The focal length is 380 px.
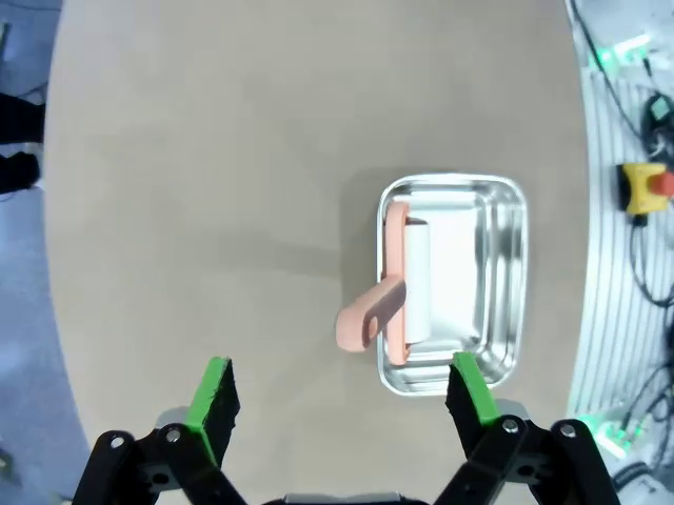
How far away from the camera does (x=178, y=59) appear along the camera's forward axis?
31.7 centimetres

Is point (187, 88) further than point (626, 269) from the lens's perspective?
No

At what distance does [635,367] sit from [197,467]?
2.489 ft

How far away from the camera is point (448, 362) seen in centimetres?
35.9

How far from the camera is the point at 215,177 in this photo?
334 mm

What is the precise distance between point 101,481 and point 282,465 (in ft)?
1.144

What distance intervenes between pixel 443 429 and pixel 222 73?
42.9cm

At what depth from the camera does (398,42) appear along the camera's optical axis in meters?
0.322

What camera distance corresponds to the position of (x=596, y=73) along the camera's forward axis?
18.48 inches

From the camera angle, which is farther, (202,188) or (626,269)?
(626,269)

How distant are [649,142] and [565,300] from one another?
38.0 centimetres

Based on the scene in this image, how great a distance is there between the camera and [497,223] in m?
0.332

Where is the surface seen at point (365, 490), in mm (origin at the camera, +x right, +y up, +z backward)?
(34, -269, -385)

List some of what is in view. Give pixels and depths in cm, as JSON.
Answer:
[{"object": "yellow stop button", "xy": [643, 187], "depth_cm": 43.8}, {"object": "pan", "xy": [495, 284], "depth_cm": 34.4}]

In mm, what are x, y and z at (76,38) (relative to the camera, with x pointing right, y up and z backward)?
(-291, 246, -305)

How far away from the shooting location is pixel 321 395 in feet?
1.196

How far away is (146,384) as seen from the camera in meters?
0.358
